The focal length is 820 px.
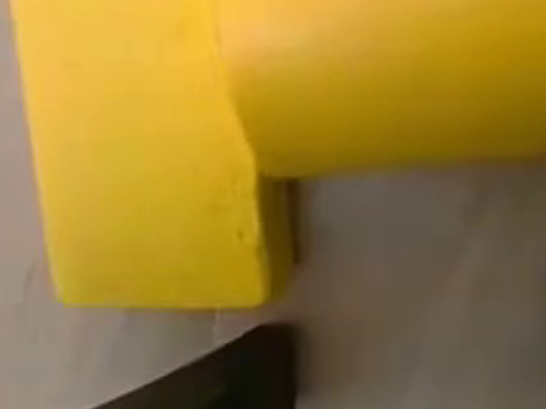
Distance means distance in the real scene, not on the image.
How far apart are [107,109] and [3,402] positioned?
0.159 feet

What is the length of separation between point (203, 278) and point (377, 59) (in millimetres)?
30

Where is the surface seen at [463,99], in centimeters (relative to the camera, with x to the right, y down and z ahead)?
(1.6, -0.9, 6.9)

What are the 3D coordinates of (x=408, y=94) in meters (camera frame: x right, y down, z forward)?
(0.012, -0.009, 0.070)

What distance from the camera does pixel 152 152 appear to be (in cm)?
8.4

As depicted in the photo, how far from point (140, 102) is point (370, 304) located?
0.117 feet

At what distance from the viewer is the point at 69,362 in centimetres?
11.0

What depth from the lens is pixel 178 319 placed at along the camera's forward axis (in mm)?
105

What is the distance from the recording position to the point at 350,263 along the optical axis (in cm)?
9.9

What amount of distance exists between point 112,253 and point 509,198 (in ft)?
0.14

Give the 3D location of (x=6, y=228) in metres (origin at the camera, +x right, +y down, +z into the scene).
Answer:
(-0.031, 0.003, 0.108)

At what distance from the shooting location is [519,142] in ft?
0.23

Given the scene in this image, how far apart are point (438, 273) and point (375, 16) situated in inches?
1.50

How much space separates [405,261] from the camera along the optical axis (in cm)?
9.7

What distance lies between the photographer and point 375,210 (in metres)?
0.10

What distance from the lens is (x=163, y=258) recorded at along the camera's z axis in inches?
3.40

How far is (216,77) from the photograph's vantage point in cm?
8.0
